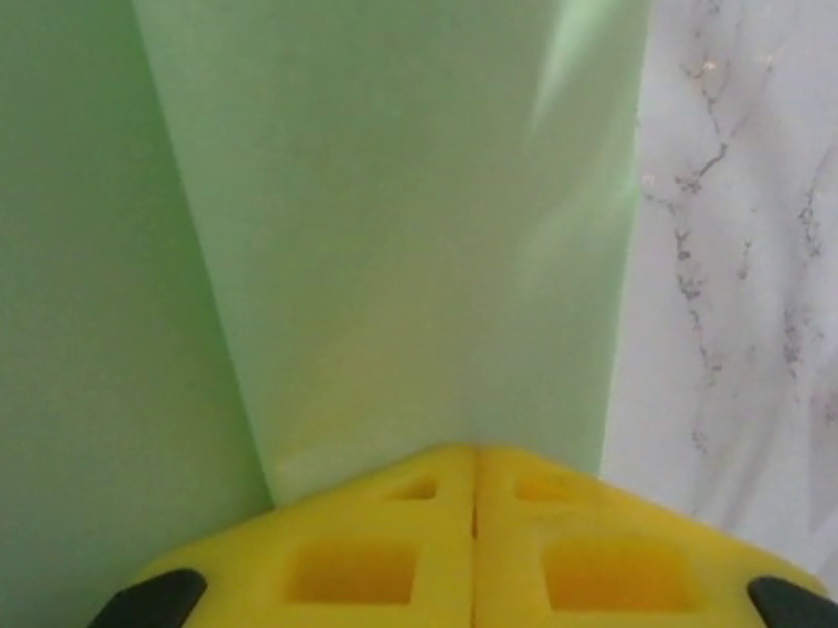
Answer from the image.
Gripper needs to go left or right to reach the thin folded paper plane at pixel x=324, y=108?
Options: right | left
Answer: left
